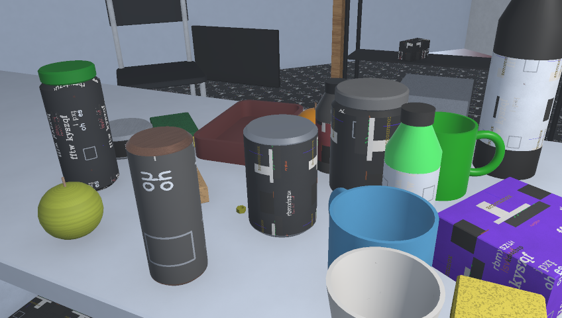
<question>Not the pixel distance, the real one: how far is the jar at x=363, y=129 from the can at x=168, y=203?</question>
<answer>Estimated: 21.8cm.</answer>
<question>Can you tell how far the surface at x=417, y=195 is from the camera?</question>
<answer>Close to 36.6cm.</answer>
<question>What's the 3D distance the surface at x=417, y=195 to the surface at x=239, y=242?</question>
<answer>Around 18.2cm, point to point.</answer>
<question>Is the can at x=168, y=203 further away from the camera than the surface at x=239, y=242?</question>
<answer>no</answer>
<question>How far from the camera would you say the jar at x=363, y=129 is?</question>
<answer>Estimated at 45.9cm.</answer>
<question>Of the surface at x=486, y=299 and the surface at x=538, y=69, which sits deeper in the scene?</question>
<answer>That would be the surface at x=538, y=69.</answer>
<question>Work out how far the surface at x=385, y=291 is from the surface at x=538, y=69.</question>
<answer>Looks like 33.4cm.</answer>
